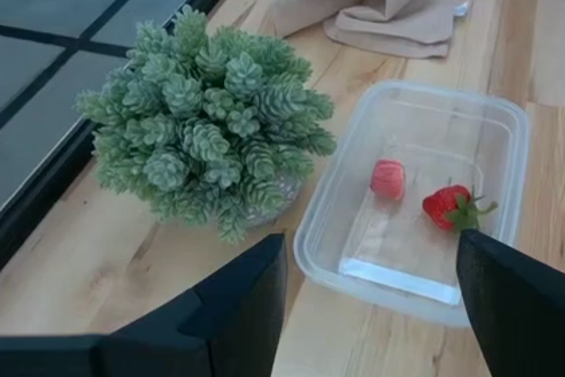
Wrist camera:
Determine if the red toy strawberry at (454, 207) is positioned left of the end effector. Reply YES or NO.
NO
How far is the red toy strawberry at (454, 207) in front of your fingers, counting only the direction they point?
Roughly 17.4 centimeters
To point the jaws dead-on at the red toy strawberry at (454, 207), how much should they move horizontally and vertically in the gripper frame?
Right by 7.4 centimeters / down by 6.6 centimeters
